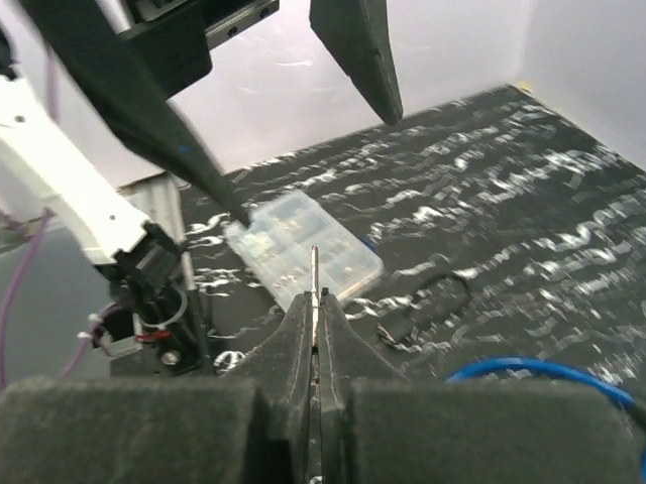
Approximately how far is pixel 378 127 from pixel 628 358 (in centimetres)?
55.5

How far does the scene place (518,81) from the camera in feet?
2.966

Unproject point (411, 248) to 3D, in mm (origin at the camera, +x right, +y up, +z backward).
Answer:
(125, -9, -624)

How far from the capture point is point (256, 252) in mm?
601

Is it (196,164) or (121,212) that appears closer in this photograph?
(196,164)

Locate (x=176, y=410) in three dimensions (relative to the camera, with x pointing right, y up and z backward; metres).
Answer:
(-0.011, -0.013, -0.032)

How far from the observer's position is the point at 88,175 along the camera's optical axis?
0.435 metres

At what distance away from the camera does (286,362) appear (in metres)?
0.086

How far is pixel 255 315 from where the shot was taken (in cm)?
57.5

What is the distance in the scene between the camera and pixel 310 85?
78.8 cm

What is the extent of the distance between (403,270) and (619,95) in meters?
0.479

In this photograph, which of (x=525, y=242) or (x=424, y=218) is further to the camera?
(x=424, y=218)

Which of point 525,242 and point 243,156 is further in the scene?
point 243,156

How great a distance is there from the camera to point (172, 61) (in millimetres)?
197

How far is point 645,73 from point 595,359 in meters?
0.462

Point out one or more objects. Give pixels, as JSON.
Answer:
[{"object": "thin silver key", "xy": [314, 275]}]

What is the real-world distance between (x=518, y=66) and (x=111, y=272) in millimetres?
862

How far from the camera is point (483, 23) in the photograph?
2.680 ft
